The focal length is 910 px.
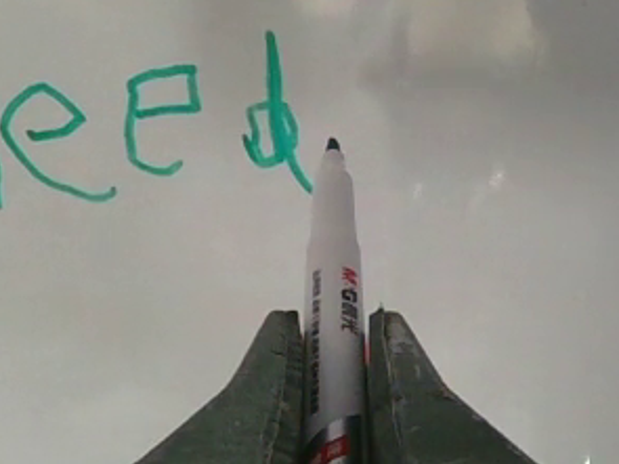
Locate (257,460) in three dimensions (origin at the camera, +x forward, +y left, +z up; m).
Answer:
(0.085, 0.005, -0.021)

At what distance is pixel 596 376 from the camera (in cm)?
25.9

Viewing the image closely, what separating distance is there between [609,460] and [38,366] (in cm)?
18.1

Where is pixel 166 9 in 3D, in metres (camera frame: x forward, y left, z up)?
(0.208, 0.032, 0.051)

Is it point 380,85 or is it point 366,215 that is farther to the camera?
point 366,215

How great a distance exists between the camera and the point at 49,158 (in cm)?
23.8

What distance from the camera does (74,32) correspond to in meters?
0.215

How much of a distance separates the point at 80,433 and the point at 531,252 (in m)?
0.162

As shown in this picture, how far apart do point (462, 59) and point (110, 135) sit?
9.0 cm

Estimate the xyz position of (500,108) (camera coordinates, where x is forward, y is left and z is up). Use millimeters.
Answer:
(212, -45, 29)

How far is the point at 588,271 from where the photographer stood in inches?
9.32

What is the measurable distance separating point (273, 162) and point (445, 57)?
0.052 metres

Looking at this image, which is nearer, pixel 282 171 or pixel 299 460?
pixel 299 460

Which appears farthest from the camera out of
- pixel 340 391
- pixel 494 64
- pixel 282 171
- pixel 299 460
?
pixel 282 171

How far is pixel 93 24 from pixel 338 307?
11.4cm

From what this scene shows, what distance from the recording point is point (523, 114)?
0.212m

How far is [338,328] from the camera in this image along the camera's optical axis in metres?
0.127

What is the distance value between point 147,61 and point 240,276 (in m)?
0.067

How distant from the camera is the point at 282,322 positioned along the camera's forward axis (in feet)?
0.439

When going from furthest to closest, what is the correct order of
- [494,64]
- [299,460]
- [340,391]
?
[494,64] → [340,391] → [299,460]

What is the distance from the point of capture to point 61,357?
28.2 centimetres

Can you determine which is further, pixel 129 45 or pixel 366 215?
pixel 366 215

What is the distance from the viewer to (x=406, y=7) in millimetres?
200
